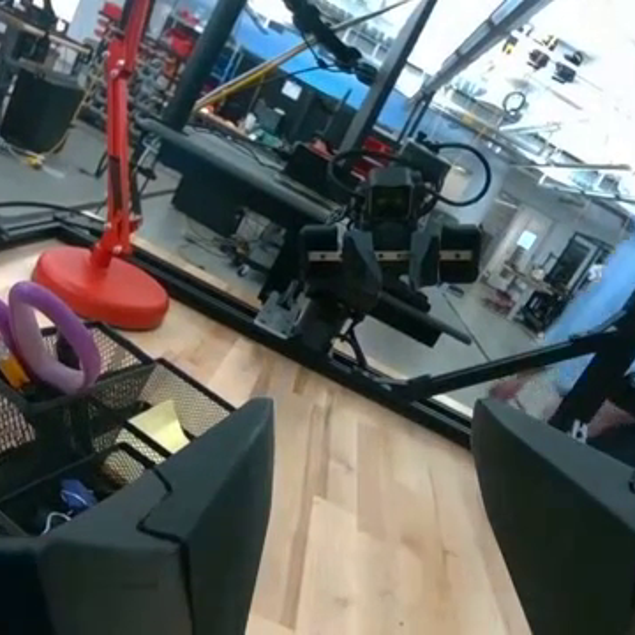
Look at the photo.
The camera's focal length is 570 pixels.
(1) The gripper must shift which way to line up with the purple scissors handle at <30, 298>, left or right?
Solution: left
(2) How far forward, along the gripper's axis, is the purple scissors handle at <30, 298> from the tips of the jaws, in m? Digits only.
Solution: 0.14
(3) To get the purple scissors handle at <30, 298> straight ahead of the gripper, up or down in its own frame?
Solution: down
